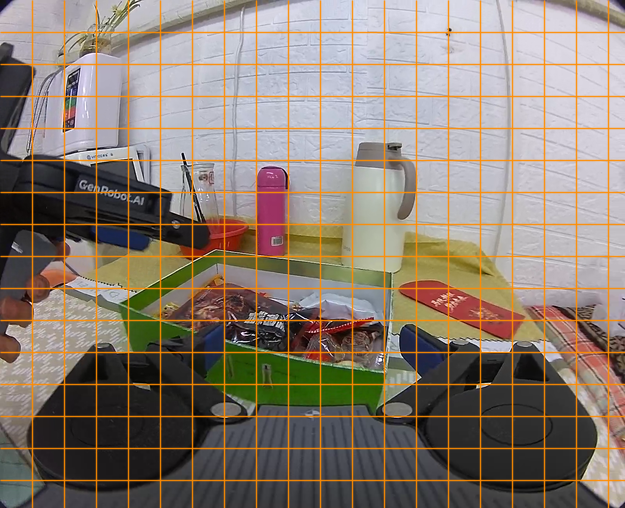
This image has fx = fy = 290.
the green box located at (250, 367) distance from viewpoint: 22.4 cm.
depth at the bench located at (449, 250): 61.0 cm.
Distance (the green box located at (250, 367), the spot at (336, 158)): 52.4 cm.
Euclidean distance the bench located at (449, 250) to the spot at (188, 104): 75.5 cm.
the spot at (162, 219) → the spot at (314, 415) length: 13.2 cm.
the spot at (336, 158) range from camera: 63.4 cm.
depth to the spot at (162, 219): 14.4 cm.
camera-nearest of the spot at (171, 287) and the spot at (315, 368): The spot at (315, 368).
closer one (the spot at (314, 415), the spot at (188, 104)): The spot at (314, 415).
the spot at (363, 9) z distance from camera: 50.3 cm.
